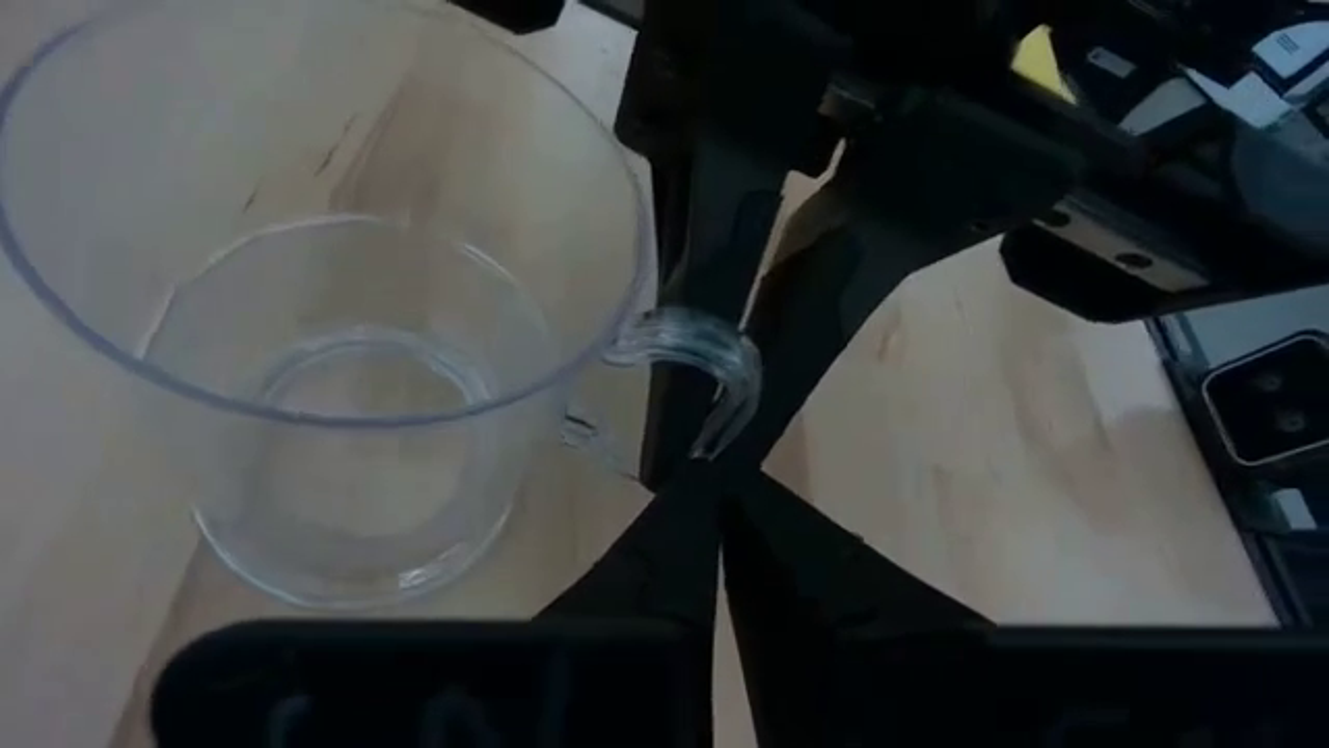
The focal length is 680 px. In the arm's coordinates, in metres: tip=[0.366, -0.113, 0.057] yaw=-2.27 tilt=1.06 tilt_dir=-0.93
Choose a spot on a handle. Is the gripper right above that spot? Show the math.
Handle: at (675, 333)
Going straight down, the gripper lands at: (618, 607)
Offset right in the picture ~ -0.017 m, ignoring height (the point only appears right of the landing spot because of the viewpoint)
Offset up in the picture ~ 0.013 m
Picture right, in the arm's axes = (cos(yaw), sin(yaw)) = (cos(-2.27), sin(-2.27)) = (-0.644, -0.765)
Picture up, in the arm's axes = (-sin(yaw), cos(yaw)) = (0.765, -0.644)
Move = offset right * picture right + offset up * picture up = -0.017 * (-0.644, -0.765) + 0.013 * (0.765, -0.644) = (0.021, 0.005) m
Target = tip + move = (0.366, -0.113) + (0.021, 0.005) = (0.387, -0.108) m
Distance to move = sqrt(0.021**2 + 0.005**2) = 0.022 m
Lined up (within 0.02 m)? 0.022 >= 0.02, so no
